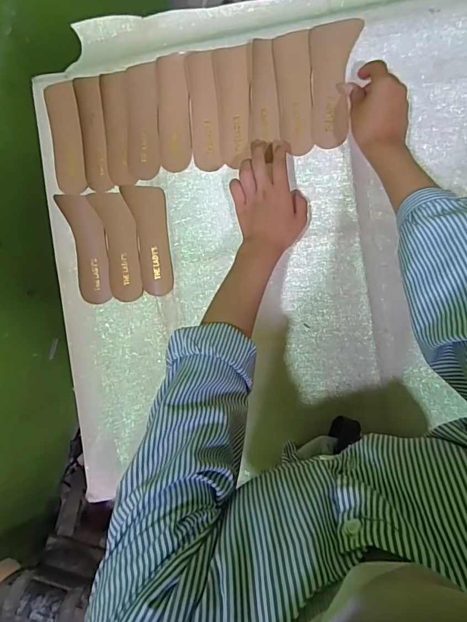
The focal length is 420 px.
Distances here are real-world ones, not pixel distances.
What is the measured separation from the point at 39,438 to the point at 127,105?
93.9 centimetres

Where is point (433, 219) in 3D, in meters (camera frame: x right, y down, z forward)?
(0.180, -0.082, 0.376)

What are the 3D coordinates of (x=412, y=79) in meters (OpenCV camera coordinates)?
(0.224, -0.290, 0.522)

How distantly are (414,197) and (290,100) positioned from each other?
0.239m

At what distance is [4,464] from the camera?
3.434 ft

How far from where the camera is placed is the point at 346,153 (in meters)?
0.533

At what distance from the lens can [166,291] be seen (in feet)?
1.923

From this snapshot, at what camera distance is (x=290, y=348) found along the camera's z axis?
56.7 centimetres

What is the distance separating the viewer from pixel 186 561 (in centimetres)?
24.7

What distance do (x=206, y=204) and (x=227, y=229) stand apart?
0.044 m

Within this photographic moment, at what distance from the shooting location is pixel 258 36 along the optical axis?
0.535 meters

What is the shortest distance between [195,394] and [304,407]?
241 mm

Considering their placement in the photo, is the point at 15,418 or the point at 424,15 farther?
the point at 15,418

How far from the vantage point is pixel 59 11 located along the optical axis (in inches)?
32.28

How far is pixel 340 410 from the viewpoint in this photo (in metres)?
0.555

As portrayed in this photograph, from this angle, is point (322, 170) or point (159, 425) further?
point (322, 170)

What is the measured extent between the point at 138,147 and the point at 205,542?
0.496 meters

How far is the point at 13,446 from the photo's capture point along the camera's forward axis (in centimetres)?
107.0

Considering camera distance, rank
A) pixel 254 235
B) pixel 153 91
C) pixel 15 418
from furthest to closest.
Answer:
1. pixel 15 418
2. pixel 153 91
3. pixel 254 235

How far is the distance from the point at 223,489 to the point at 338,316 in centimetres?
30.8

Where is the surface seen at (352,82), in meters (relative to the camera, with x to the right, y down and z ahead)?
(0.145, -0.278, 0.508)

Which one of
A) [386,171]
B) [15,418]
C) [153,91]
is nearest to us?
[386,171]

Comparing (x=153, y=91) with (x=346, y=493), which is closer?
(x=346, y=493)
